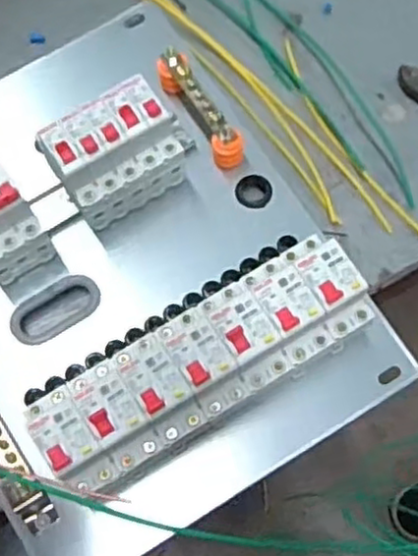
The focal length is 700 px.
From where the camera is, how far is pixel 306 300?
482 mm

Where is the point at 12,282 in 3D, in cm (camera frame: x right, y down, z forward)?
(-15.4, 0.6, 55.8)

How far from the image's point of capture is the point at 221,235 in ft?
1.90

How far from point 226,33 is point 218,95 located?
74mm

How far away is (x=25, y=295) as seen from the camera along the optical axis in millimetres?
562

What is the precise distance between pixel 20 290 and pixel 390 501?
60.5cm

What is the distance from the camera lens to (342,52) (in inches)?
26.17

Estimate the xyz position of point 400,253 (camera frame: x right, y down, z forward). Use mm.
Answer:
(158, -18, 583)

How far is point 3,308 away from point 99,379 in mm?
137

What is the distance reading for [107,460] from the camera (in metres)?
0.46

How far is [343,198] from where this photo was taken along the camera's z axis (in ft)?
1.96

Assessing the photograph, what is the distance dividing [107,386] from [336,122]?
31.9cm

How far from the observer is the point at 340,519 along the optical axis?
91.2 centimetres

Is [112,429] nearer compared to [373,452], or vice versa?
[112,429]

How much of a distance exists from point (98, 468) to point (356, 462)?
561 millimetres

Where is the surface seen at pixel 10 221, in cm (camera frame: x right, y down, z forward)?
(-14.4, -3.8, 52.3)

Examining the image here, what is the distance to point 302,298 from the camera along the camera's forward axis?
0.48 metres

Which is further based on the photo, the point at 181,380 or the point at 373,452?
the point at 373,452

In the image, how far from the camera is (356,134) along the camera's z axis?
2.047ft

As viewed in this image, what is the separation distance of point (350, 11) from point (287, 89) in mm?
107
